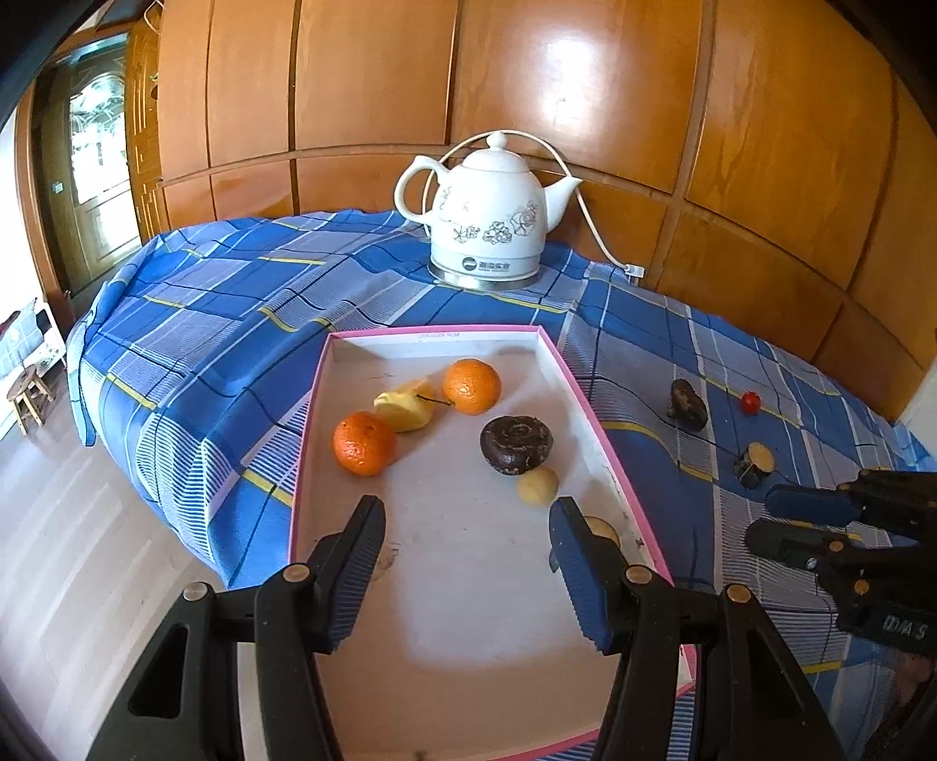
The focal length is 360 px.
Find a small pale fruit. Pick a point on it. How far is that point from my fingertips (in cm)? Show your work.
Where the fingertips would meet: pixel (464, 502), depth ≈ 13.1 cm
Small pale fruit: pixel (537, 484), depth ≈ 20.2 cm
Forward = object depth − fingertip depth = 20.2 − 13.1 = 7.1 cm
Right of the fingertips ≈ 4.2 cm
Down from the fingertips ≈ 0.9 cm
Total distance = √(forward² + right² + down²) = √(7.1² + 4.2² + 0.9²) = 8.3 cm
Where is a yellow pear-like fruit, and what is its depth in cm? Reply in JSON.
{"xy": [406, 405], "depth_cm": 23.2}
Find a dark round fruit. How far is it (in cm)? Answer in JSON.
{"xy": [517, 444], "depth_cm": 21.7}
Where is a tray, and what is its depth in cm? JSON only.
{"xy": [311, 434], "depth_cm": 21.5}
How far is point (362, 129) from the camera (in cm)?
51.1
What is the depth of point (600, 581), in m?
0.073
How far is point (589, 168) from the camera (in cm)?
44.7
